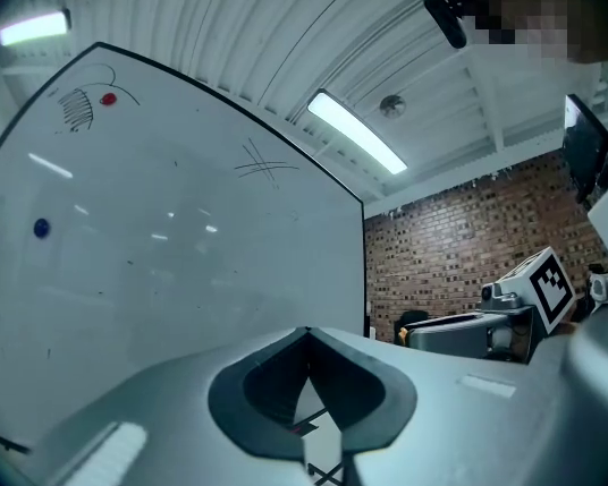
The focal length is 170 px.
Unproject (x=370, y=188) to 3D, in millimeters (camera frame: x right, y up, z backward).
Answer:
(953, 790, -2319)

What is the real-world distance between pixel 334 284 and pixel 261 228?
1.051ft

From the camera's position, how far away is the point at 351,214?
2.456 feet

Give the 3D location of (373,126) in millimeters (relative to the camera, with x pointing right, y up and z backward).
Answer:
(734, 1250, -1547)

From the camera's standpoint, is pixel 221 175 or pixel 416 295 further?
pixel 416 295

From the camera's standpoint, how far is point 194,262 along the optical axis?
0.290m

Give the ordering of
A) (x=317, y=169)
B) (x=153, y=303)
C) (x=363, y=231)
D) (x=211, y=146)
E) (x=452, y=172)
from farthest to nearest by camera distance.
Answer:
(x=452, y=172), (x=363, y=231), (x=317, y=169), (x=211, y=146), (x=153, y=303)

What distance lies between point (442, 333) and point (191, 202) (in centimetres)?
42.8

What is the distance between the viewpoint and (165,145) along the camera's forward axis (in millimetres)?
268

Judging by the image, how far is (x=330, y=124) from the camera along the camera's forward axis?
1184mm

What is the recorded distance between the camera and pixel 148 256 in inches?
9.19

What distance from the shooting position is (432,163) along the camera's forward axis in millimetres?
1858

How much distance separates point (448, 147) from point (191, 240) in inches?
103.27

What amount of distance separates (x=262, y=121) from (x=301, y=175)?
0.688 ft

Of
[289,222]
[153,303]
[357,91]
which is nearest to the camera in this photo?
[153,303]

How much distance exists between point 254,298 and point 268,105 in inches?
72.51

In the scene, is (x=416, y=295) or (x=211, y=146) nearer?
(x=211, y=146)

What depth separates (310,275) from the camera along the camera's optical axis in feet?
1.635

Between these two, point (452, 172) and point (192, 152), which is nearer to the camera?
point (192, 152)

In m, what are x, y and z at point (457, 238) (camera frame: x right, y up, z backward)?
(1.682, 0.057, -1.499)

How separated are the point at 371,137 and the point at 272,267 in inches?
56.02

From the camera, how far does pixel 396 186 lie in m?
2.311

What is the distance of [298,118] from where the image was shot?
1.556 m
